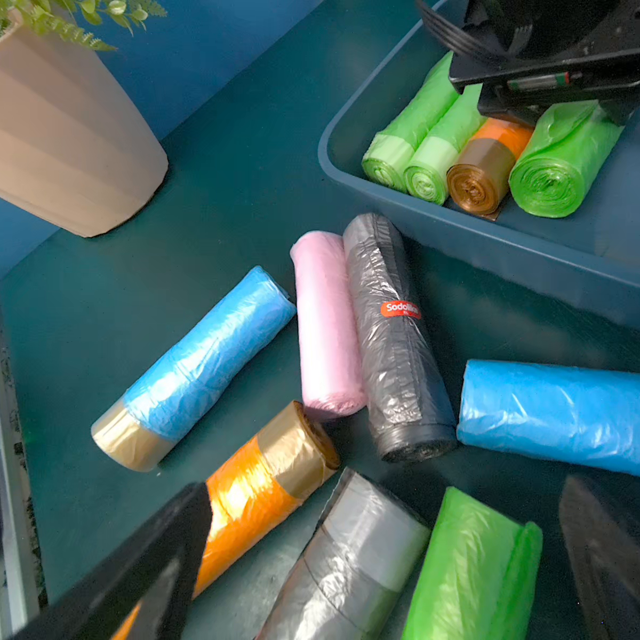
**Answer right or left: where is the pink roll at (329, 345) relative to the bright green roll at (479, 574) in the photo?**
left

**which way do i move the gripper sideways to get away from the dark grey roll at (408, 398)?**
left

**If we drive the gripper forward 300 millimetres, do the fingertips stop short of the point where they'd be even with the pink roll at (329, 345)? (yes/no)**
no

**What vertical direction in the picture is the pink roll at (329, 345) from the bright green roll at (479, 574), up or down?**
up

